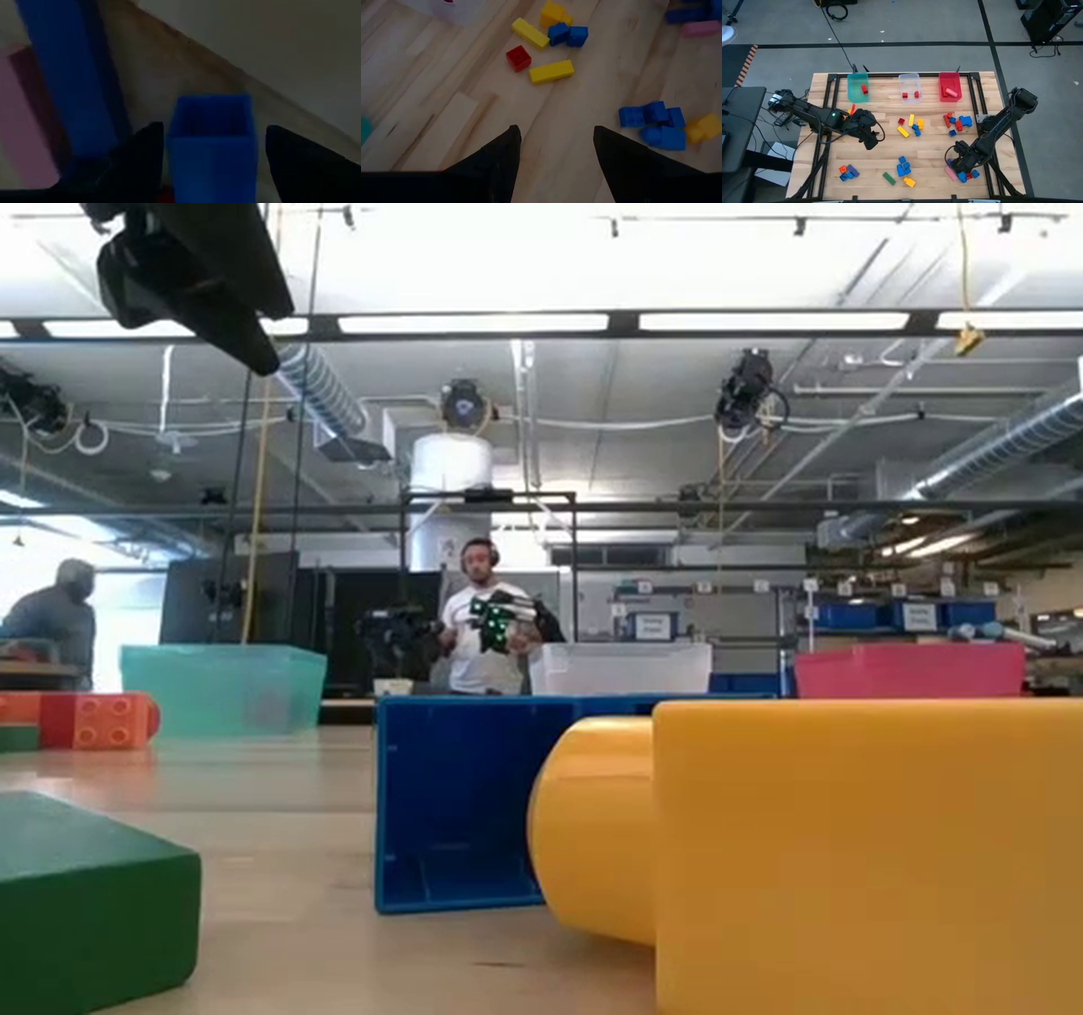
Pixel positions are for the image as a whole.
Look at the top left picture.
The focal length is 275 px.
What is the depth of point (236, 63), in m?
0.113
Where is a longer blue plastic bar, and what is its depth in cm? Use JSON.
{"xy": [72, 66], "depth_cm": 10.5}
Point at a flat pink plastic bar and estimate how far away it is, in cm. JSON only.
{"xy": [4, 114], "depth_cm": 12.0}
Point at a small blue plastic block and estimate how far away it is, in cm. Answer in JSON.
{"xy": [210, 147], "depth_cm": 10.0}
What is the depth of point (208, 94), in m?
0.120
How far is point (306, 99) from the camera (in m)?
0.117
